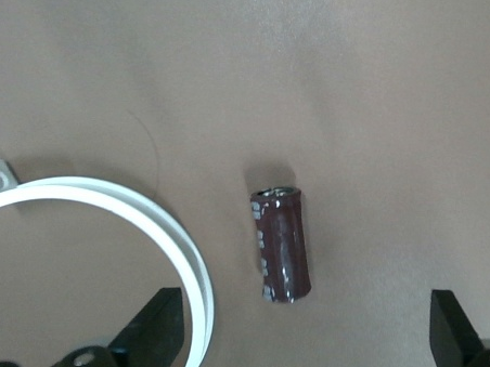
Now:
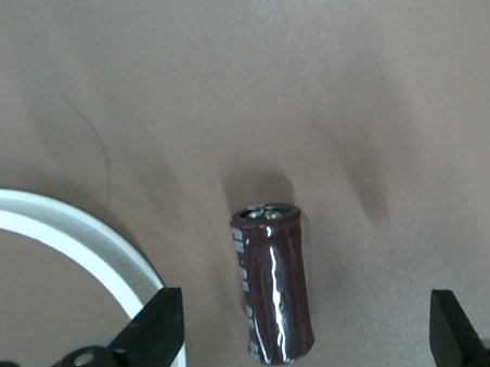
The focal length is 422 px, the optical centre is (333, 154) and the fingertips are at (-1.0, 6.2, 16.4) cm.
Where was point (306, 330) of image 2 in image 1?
[305, 279]
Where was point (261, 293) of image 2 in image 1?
[273, 250]
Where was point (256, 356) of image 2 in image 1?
[268, 296]
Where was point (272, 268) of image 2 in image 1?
[280, 232]
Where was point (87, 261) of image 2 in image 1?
[147, 226]
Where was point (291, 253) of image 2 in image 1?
[294, 222]
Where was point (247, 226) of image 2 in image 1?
[262, 201]
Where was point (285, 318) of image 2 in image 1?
[289, 270]
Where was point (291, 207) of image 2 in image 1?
[293, 189]
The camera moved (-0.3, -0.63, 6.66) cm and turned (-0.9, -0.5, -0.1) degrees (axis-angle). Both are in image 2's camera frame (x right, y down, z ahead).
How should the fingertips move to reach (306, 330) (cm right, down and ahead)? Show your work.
Match in image 1: (305, 279)
Lens distortion: small
Without the rotation = (305, 279) rotated by (0.9, 0.5, 0.1) degrees = (309, 272)
Disparity in y = 272 - 330 = -58 px
Pixels from centre = 272 - 154 = 118 px
Depth = (focal length * move down - pixels from centre * move ahead) / disparity = (422 * (-0.63) - 118 * 6.66) / (-58) = (-265.86 - 785.88) / (-58) = -1051.74 / (-58) = 18.1 cm
Right of the camera = (x - centre x) * depth / focal length = (306 - 333) * 18.1 / 422 = -1.2 cm
Down from the camera = (y - centre y) * depth / focal length = (330 - 154) * 18.1 / 422 = 7.5 cm
From the fingertips = (right, down, depth) - fingertips = (-1.2, 7.5, 18.1) - (-1.0, 6.2, 16.4) = (-0.2, 1.3, 1.7) cm
If I closed now, would that point be between the fingertips? no
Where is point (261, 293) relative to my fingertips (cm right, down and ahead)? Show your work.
Match in image 1: (273, 250)
Lens distortion: small
Without the rotation = (273, 250) rotated by (0.9, 0.5, 0.1) degrees = (277, 243)
Disparity in y = 243 - 293 = -50 px
Pixels from centre = 243 - 154 = 89 px
Depth = (focal length * move down - pixels from centre * move ahead) / disparity = (422 * (-0.63) - 89 * 6.66) / (-50) = (-265.86 - 592.74) / (-50) = -858.6 / (-50) = 17.2 cm
Right of the camera = (x - centre x) * depth / focal length = (261 - 333) * 17.2 / 422 = -2.9 cm
Down from the camera = (y - centre y) * depth / focal length = (293 - 154) * 17.2 / 422 = 5.7 cm
From the fingertips = (right, down, depth) - fingertips = (-2.9, 5.7, 17.2) - (-1.0, 6.2, 16.4) = (-1.9, -0.5, 0.8) cm
If I closed now, would that point be between the fingertips? maybe
